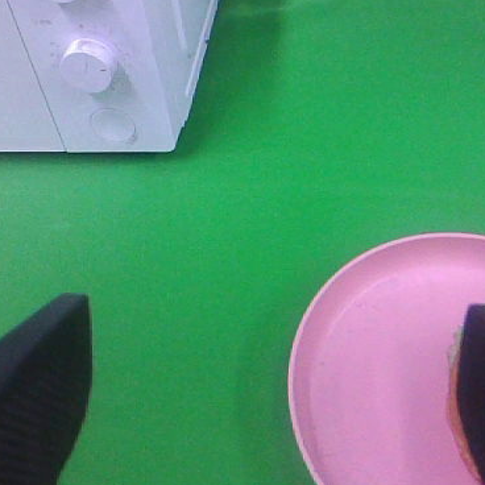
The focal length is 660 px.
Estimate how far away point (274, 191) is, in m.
0.52
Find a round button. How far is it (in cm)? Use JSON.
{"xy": [114, 124], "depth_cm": 52.3}
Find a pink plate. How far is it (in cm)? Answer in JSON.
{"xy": [368, 369], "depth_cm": 40.0}
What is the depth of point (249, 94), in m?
0.61
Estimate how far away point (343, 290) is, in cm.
42.9
